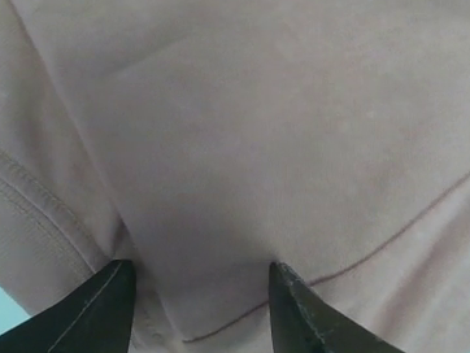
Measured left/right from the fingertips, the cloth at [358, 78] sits 0.043 m right.
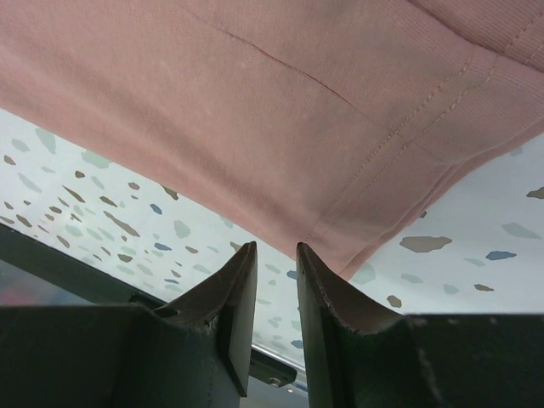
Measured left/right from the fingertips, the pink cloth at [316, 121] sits 0.015 m right.
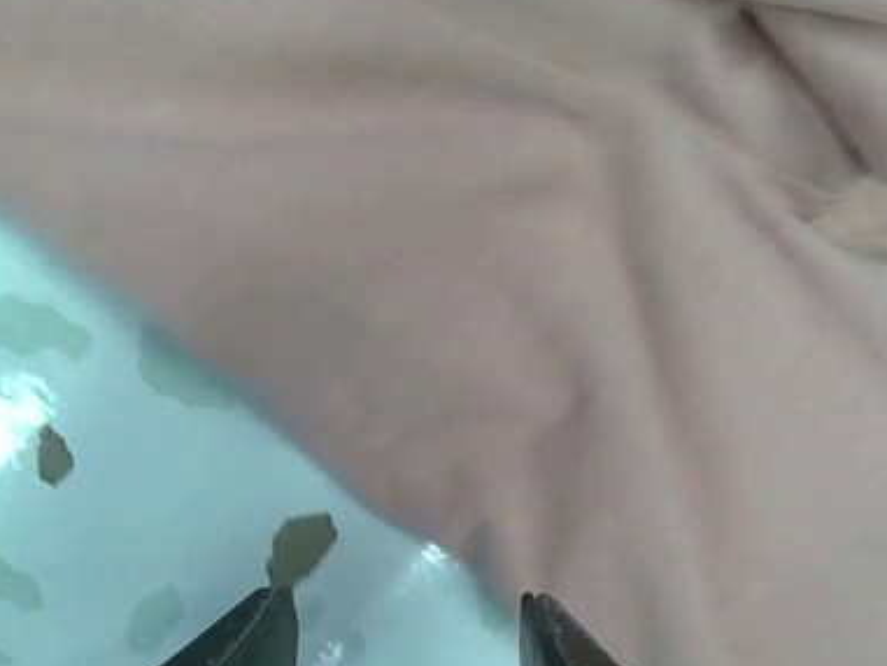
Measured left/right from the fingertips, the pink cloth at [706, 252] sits 0.063 m right.
